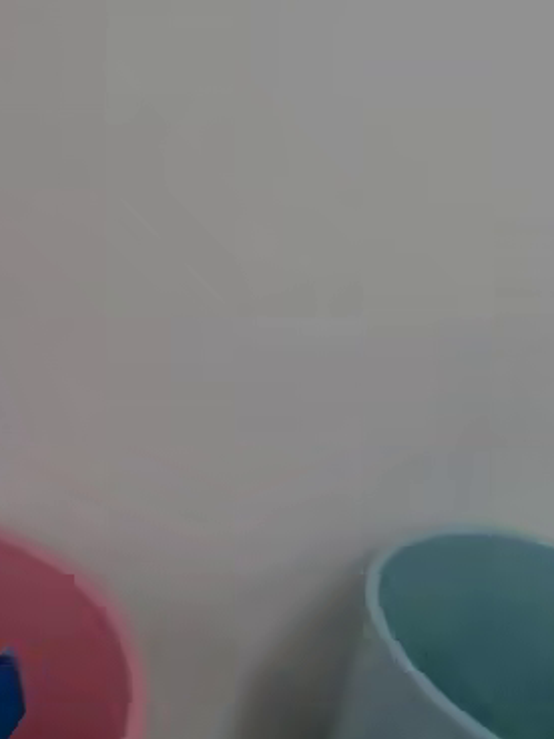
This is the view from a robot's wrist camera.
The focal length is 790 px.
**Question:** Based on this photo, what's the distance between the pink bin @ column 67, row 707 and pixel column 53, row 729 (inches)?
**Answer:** Approx. 0.6 inches

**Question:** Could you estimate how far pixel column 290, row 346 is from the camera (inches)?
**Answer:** Approx. 11.8 inches

